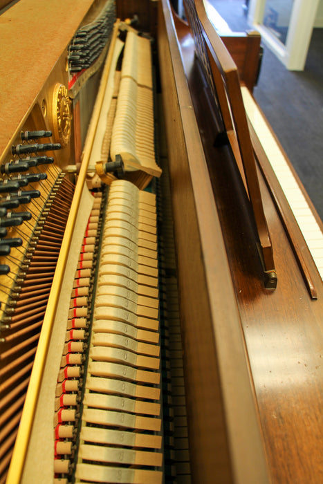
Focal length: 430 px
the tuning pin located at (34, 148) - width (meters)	0.007
